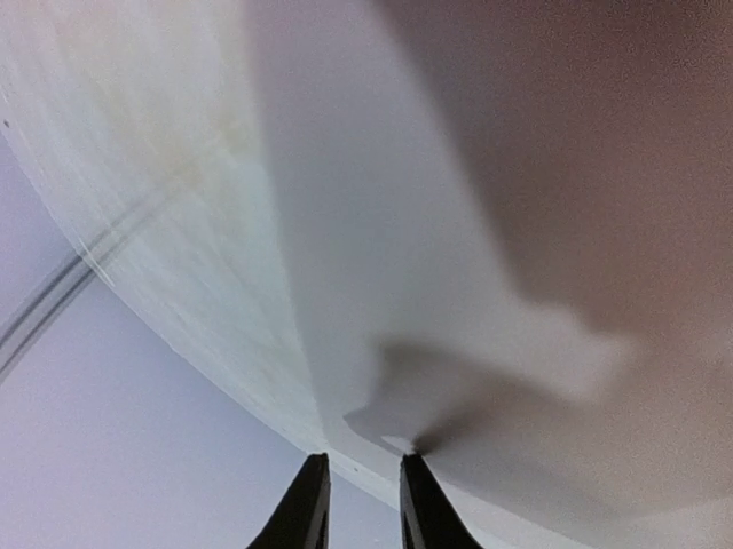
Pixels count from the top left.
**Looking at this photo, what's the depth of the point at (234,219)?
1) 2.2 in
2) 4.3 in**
1

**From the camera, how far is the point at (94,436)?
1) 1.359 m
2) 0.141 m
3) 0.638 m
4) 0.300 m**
4

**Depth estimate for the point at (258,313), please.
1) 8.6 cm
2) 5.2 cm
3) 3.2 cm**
1

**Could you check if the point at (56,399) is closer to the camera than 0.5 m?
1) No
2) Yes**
2

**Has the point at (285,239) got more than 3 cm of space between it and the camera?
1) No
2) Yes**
2

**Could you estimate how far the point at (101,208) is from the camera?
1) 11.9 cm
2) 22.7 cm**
1

